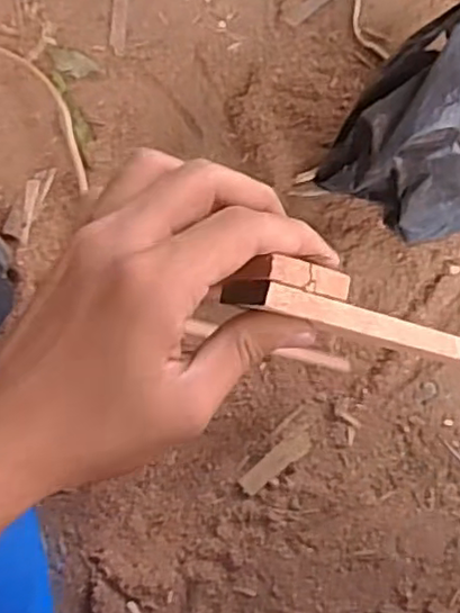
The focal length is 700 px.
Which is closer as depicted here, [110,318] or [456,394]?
[110,318]

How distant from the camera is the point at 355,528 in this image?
655mm

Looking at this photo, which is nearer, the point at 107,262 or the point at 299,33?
the point at 107,262

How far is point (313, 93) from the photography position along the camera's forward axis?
85.6 centimetres

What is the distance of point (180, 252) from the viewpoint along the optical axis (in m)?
0.23

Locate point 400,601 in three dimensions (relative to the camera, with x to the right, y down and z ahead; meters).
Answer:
(0.157, 0.272, 0.625)

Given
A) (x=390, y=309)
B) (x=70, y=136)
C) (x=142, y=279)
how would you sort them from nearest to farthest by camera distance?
(x=142, y=279) → (x=390, y=309) → (x=70, y=136)

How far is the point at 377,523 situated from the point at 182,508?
19.1cm

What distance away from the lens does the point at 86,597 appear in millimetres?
672

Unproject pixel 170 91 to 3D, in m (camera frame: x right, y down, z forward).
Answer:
(-0.072, -0.262, 0.883)

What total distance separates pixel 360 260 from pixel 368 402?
0.16 metres

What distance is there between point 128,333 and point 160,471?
1.678 ft

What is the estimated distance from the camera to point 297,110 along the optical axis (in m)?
0.84

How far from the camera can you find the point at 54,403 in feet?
0.73

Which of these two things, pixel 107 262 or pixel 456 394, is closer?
pixel 107 262

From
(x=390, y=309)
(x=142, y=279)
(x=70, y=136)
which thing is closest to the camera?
(x=142, y=279)

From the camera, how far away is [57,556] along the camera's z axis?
2.279 feet

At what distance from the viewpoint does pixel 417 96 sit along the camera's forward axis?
0.65m

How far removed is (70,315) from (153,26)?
801 mm

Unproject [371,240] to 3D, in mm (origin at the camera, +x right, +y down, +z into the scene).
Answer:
(155, -72, 767)

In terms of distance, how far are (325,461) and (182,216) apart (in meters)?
0.48

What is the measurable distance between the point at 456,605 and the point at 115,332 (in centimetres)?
53.6

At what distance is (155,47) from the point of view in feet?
3.01
